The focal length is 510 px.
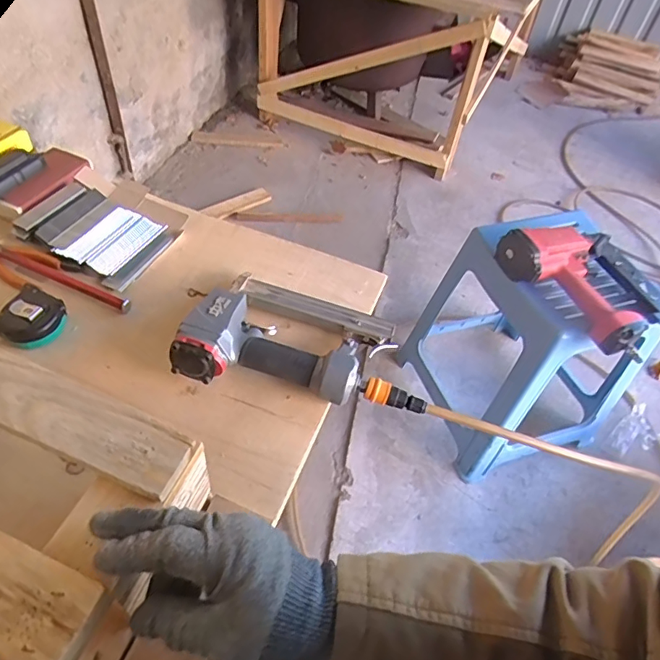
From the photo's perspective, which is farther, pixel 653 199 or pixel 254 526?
pixel 653 199

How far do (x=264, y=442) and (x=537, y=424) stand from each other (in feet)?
3.126

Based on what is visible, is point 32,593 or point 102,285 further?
point 102,285

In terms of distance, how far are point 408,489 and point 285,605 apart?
85.5cm

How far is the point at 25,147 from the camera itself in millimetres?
712

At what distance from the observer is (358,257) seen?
59.20 inches

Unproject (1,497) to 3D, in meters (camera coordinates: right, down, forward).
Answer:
(-0.302, 0.154, 0.458)

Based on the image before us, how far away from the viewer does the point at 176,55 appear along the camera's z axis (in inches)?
60.70

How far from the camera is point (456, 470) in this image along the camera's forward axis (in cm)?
115.0

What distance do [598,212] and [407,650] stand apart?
62.12 inches

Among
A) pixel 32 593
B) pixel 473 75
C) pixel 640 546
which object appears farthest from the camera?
pixel 473 75

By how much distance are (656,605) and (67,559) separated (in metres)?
0.363

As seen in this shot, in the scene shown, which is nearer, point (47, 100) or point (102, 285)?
point (102, 285)

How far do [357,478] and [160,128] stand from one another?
124.6 cm

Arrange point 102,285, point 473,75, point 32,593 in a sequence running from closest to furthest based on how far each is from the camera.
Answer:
point 32,593, point 102,285, point 473,75

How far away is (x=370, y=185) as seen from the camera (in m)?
1.679

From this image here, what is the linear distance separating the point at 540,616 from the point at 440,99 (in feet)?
5.939

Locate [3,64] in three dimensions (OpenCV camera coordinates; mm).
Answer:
(-718, -582, 1086)

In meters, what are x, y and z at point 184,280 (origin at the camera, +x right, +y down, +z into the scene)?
(-0.190, -0.065, 0.658)

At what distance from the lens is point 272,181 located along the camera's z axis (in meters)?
1.652

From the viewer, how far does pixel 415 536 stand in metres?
1.068

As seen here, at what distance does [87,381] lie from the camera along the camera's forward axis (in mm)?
543

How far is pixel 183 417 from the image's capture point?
0.531m
